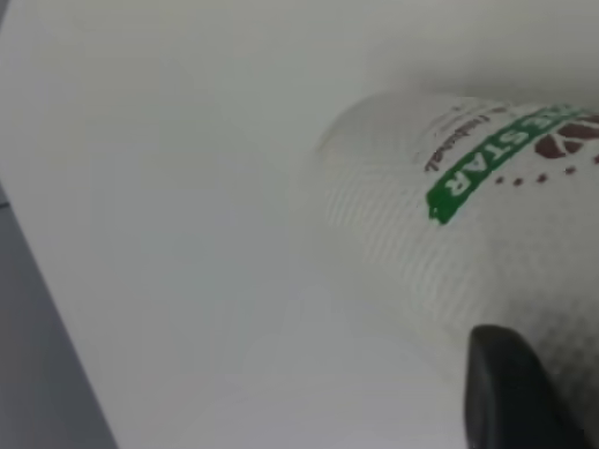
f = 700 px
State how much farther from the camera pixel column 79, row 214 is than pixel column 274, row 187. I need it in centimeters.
15.7
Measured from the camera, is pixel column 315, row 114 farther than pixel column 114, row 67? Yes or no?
no
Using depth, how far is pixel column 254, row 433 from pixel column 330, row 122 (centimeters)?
19.1
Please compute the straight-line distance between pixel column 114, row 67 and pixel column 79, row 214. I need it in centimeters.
12.5
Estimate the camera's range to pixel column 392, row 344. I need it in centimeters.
29.3
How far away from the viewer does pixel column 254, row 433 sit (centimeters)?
38.9
